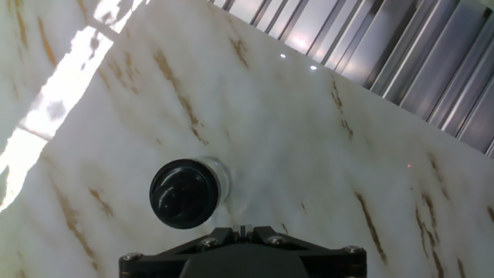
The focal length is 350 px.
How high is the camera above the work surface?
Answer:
approx. 43.1 centimetres
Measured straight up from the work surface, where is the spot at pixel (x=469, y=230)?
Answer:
approx. 0.0 centimetres
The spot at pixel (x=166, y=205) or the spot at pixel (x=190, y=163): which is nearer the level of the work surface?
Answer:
the spot at pixel (x=190, y=163)
